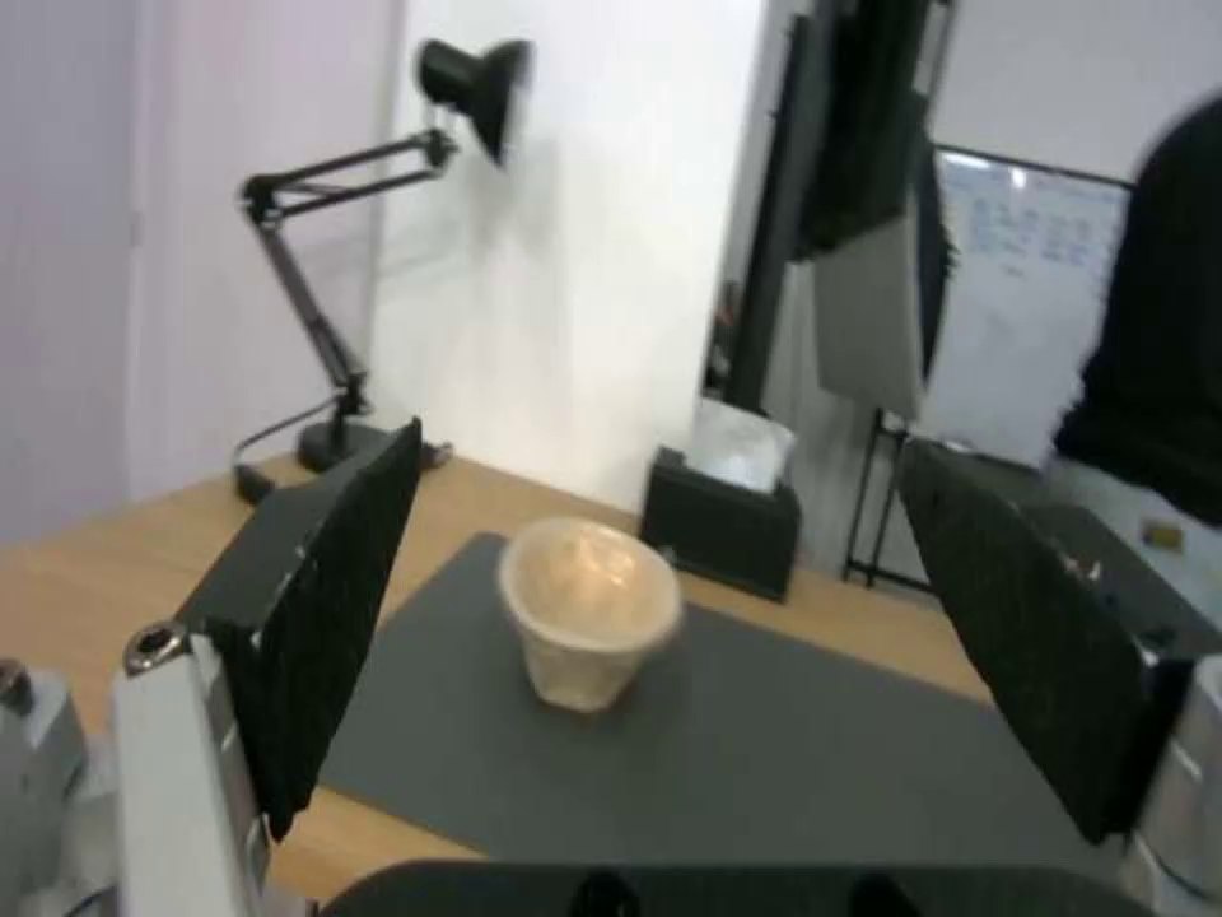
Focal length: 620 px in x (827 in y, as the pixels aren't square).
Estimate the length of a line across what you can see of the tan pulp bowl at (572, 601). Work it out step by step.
Actual size ~ 14.4 cm
Edges: (509, 544), (640, 662)
Size in the image = sqrt((640 - 509)**2 + (662 - 544)**2) = 176 px
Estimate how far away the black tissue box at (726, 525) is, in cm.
74.9
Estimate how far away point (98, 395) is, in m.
1.021
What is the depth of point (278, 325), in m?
1.008
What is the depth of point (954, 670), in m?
0.722
